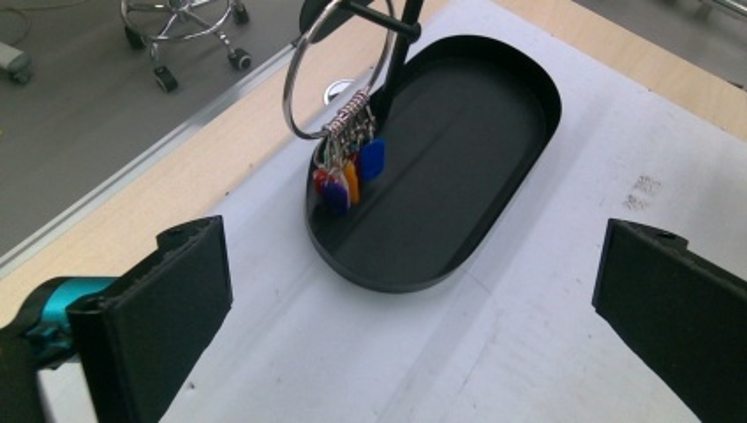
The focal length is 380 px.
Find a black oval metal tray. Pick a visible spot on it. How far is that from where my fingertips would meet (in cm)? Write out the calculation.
Where the fingertips would meet: pixel (408, 233), depth ≈ 11.2 cm
Black oval metal tray: pixel (467, 129), depth ≈ 37.8 cm
Ahead = object depth - fingertip depth = 37.8 - 11.2 = 26.6 cm
Right of the fingertips ≈ 8.5 cm
Down from the fingertips ≈ -8.7 cm
Total distance = sqrt(ahead^2 + right^2 + down^2) = sqrt(26.6^2 + 8.5^2 + (-8.7)^2) = 29.2 cm
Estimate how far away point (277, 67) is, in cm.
121.4
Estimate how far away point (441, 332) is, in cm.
28.8
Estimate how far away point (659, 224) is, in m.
0.35
